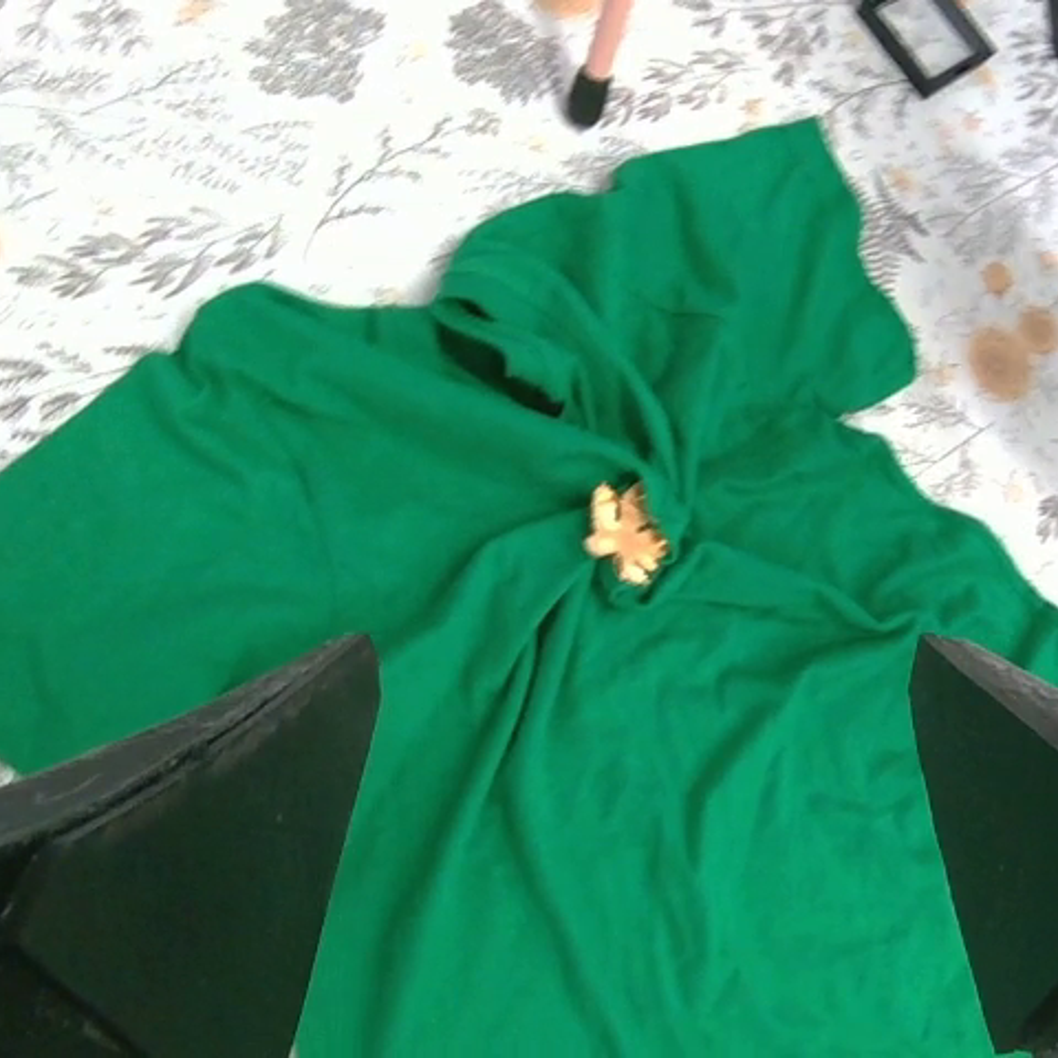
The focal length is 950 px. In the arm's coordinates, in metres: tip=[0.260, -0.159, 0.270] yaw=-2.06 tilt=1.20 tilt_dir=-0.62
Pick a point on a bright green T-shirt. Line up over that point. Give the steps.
Bright green T-shirt: at (642, 882)
Spot straight below the gripper: (442, 765)
Error right in the image ≈ 0.085 m
Error up in the image ≈ -0.045 m
Image right, in the arm's axes = (cos(yaw), sin(yaw)) = (cos(-2.06), sin(-2.06)) = (-0.470, -0.883)
Image up, in the arm's axes = (-sin(yaw), cos(yaw)) = (0.883, -0.470)
Move = error right × image right + error up × image up = 0.085 × (-0.470, -0.883) + (-0.045) × (0.883, -0.470) = (-0.080, -0.054) m
Target = tip + move = (0.260, -0.159) + (-0.080, -0.054) = (0.180, -0.213) m
Length of the move = √((-0.080)² + (-0.054)²) = 0.097 m
Already lined up (within 0.02 m)? 0.097 ≥ 0.02, so no
